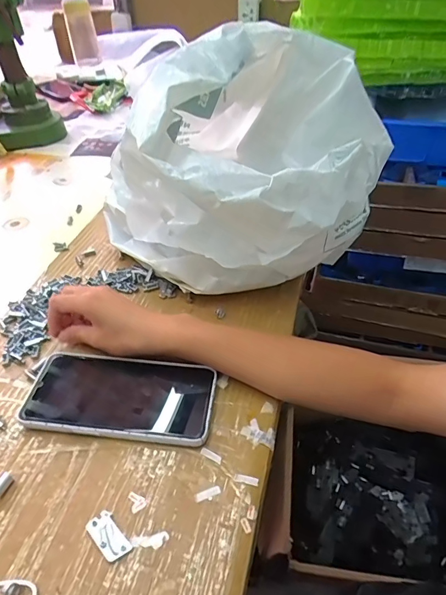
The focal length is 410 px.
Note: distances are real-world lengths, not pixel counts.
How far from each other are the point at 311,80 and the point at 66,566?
53.9cm

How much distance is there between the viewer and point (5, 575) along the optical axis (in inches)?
11.04

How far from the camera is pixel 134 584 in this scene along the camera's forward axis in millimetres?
276

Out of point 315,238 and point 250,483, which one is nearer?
point 250,483

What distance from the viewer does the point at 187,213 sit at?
16.98 inches

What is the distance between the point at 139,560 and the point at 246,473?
9.8cm

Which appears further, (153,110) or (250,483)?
(153,110)

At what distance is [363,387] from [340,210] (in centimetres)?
18.6

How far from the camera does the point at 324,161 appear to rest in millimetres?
488

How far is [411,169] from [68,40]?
2.981ft

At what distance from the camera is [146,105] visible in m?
0.38

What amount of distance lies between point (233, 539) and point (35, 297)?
1.103 feet

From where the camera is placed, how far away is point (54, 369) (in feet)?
1.29

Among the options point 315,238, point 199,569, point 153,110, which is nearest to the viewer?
point 199,569

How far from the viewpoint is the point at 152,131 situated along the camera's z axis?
34.9 centimetres

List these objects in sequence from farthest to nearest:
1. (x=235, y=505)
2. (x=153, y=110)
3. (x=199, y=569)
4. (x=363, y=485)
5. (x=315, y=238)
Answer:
(x=363, y=485), (x=315, y=238), (x=153, y=110), (x=235, y=505), (x=199, y=569)

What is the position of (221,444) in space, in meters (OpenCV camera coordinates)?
(-0.001, 0.124, 0.350)

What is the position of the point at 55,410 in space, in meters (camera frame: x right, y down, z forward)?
(-0.146, 0.098, 0.359)

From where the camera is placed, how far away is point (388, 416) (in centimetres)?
35.3

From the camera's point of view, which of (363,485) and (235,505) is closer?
(235,505)

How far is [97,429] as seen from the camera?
13.73 inches

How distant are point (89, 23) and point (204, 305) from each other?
0.94 meters

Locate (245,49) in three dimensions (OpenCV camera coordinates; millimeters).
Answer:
(26, -286, 478)
